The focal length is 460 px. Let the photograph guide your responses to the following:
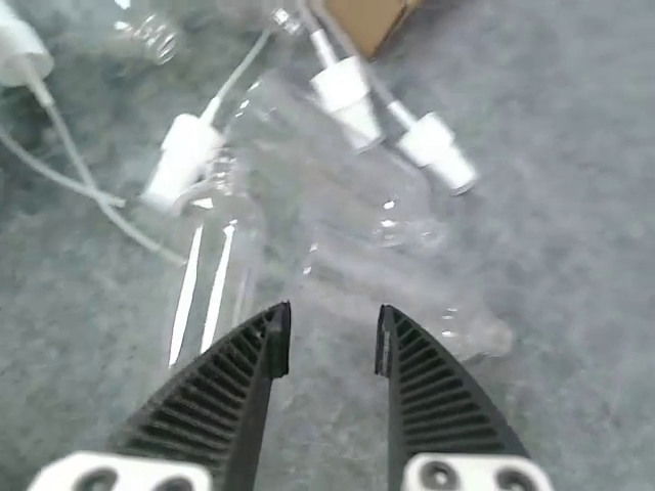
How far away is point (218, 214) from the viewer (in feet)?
0.72

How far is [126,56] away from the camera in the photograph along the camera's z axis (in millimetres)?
220

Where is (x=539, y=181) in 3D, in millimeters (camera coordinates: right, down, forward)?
(116, -37, 266)

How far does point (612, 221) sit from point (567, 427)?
4.78 inches

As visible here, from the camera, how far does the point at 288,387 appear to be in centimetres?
21.6

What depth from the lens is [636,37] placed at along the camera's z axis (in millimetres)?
304

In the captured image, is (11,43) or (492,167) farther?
(492,167)

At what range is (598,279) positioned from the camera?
0.870 ft

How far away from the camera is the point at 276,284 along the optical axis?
22.1 centimetres

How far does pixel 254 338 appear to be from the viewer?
0.12 m

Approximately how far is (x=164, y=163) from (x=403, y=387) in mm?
163

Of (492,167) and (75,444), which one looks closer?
(75,444)

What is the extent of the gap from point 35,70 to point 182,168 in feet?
0.25

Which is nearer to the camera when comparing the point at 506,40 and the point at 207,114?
the point at 207,114

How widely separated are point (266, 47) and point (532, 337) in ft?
0.68

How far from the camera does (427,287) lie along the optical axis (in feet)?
0.78

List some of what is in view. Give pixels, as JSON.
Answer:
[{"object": "clear bottle", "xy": [380, 235]}]

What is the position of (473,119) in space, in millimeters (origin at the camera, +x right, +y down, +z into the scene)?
(77, -72, 262)
